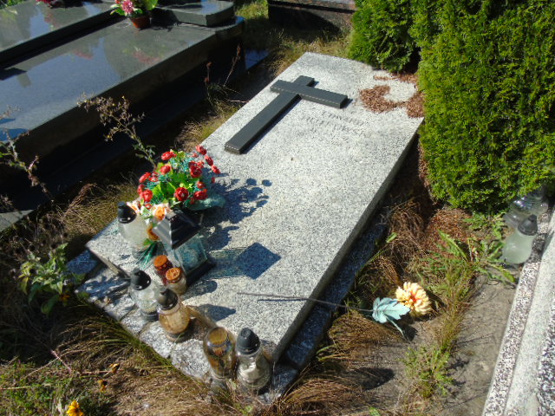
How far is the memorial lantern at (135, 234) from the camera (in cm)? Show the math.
Edge pixels: (119, 203), (146, 250)
Physical span ≈ 20.3 cm
Span in pixels = √((146 − 119)² + (250 − 203)²) = 54 px
Focal length ≈ 400 px
Distance from the camera = focal length × physical span ÷ span in pixels = 400 × 20.3 ÷ 54 = 150.4 cm
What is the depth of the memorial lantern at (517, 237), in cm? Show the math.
Edge pixels: (529, 215), (514, 265)
Physical span ≈ 21.1 cm
Span in pixels = √((529 − 514)² + (265 − 215)²) = 52 px
Distance from the camera = focal length × physical span ÷ span in pixels = 400 × 21.1 ÷ 52 = 162.3 cm
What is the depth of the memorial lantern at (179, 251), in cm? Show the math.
Edge pixels: (167, 212), (202, 275)
Physical span ≈ 25.4 cm
Span in pixels = √((202 − 167)² + (275 − 212)²) = 72 px
Distance from the camera = focal length × physical span ÷ span in pixels = 400 × 25.4 ÷ 72 = 141.1 cm
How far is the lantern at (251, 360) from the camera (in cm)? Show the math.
Edge pixels: (250, 329), (254, 392)
Physical span ≈ 18.9 cm
Span in pixels = √((254 − 250)² + (392 − 329)²) = 63 px
Distance from the camera = focal length × physical span ÷ span in pixels = 400 × 18.9 ÷ 63 = 120.0 cm
